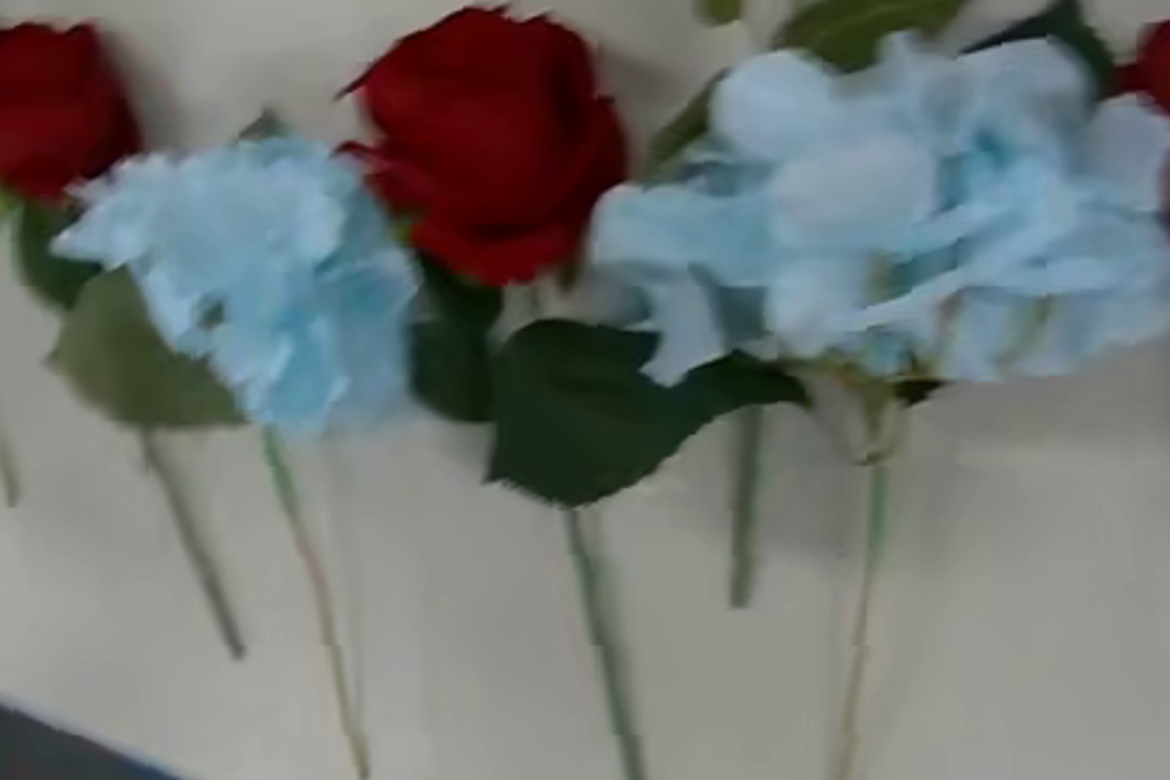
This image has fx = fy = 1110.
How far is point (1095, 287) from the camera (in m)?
0.241
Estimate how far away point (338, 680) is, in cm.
53.4
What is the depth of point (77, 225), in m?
0.416
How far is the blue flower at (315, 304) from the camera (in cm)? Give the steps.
Real size ~ 12.7 cm
Endpoints: (145, 157), (408, 385)
Size in the image = sqrt((408 - 145)**2 + (385 - 157)**2) = 348 px
Depth = focal length * real size / size in the image = 1110 * 12.7 / 348 = 40.5 cm
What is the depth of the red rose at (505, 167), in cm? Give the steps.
Real size ~ 7.9 cm
Endpoints: (438, 25), (552, 265)
Size in the image = sqrt((552 - 438)**2 + (265 - 25)**2) = 266 px
Depth = focal length * real size / size in the image = 1110 * 7.9 / 266 = 33.0 cm
